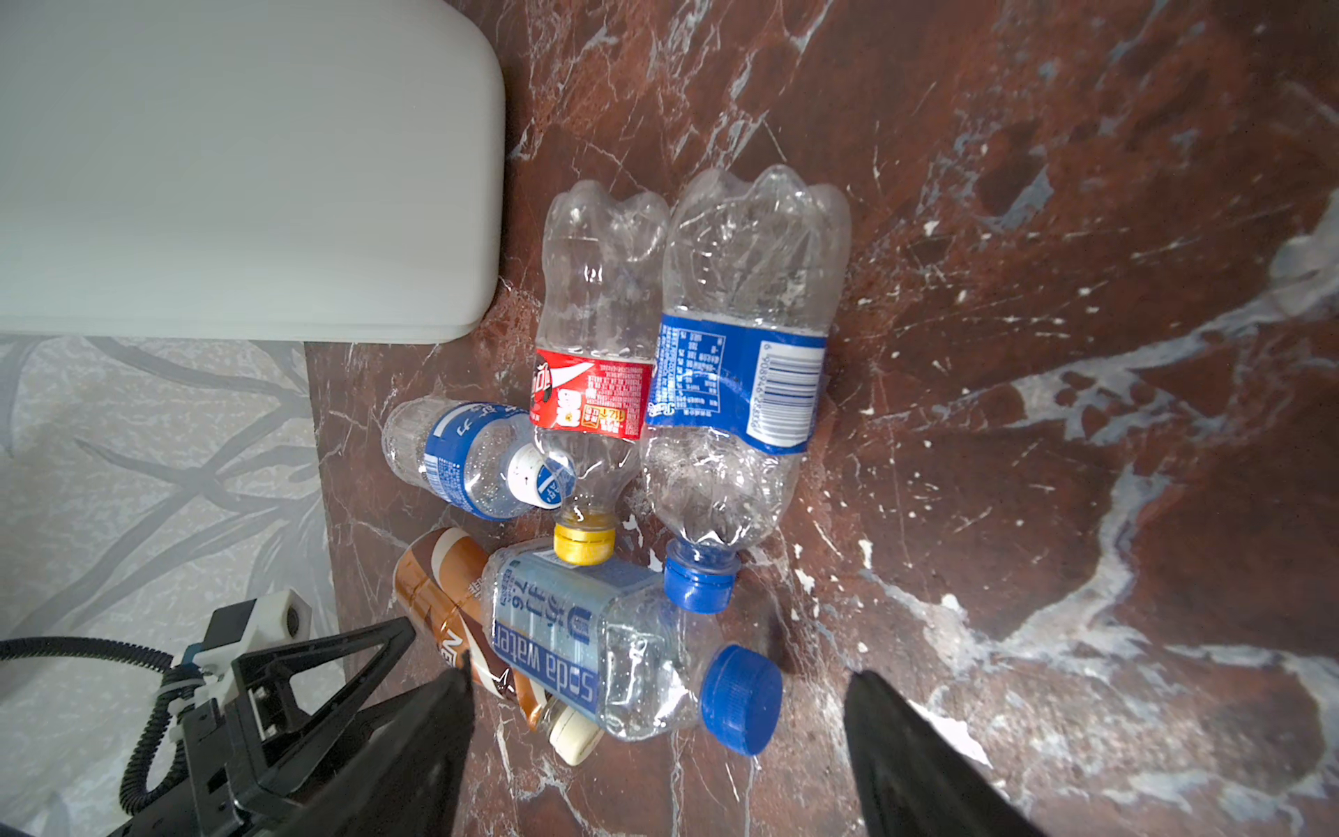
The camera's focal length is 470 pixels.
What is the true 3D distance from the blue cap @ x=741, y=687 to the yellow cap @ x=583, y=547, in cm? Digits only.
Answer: 9.0
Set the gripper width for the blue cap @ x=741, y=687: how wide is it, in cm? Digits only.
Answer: 3.2
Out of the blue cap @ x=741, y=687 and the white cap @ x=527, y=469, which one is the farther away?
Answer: white cap
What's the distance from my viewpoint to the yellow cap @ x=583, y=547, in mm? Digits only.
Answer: 223
